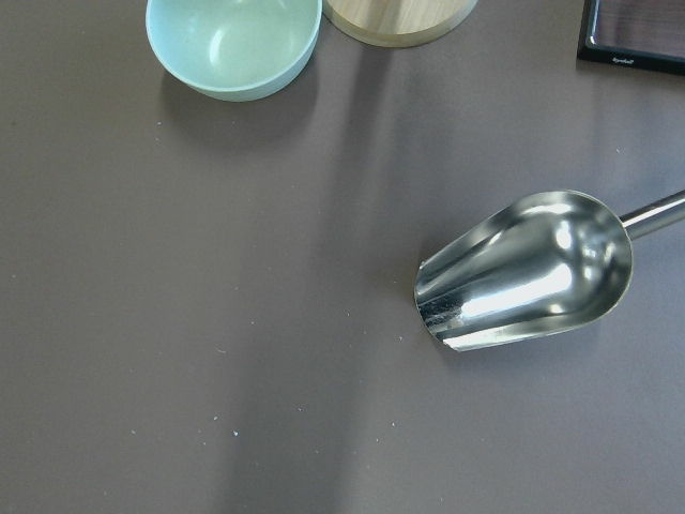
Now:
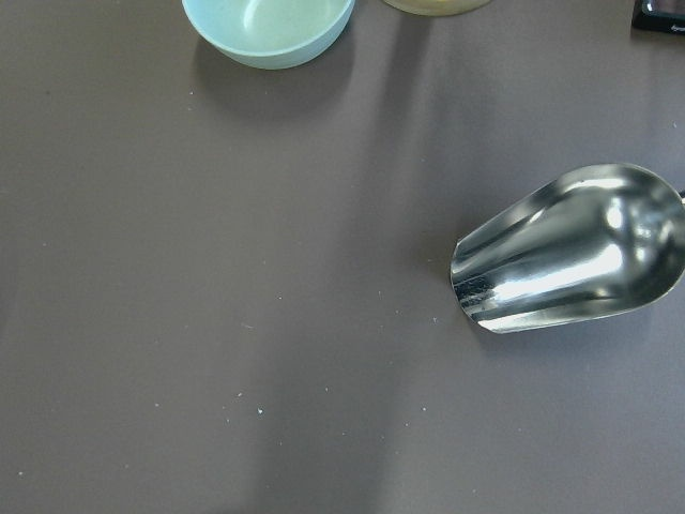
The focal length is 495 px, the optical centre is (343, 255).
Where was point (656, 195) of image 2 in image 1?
[600, 219]
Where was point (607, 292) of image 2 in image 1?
[559, 309]
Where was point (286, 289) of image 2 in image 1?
[258, 314]
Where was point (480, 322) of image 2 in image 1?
[443, 341]
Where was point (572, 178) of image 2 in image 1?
[525, 203]
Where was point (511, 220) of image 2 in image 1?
[471, 242]
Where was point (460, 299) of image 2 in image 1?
[425, 318]
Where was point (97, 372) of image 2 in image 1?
[73, 401]
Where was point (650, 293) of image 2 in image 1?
[597, 310]
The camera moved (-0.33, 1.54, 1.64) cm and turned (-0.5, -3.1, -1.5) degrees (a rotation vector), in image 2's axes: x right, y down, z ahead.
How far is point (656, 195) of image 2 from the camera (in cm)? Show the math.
Match in image 1: (600, 219)
Lens distortion: small
Without the rotation = (600, 219) rotated by (0.5, 3.1, 1.5) degrees = (636, 221)
Disparity in y = 221 - 195 = 26 px
Pixels from centre = 221 - 255 = -34 px
Depth = (focal length * move down - pixels from centre * move ahead) / disparity = (495 * 1.54 - (-34) * 1.64) / 26 = (762.3 - (-55.76)) / 26 = 818.06 / 26 = 31.5 cm
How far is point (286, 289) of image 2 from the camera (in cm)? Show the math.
Match in image 1: (258, 314)
Lens distortion: small
Without the rotation = (258, 314) rotated by (0.5, 3.1, 1.5) degrees = (284, 307)
Disparity in y = 307 - 289 = 18 px
Pixels from centre = 307 - 255 = 52 px
Depth = (focal length * move down - pixels from centre * move ahead) / disparity = (495 * 1.54 - 52 * 1.64) / 18 = (762.3 - 85.28) / 18 = 677.02 / 18 = 37.6 cm
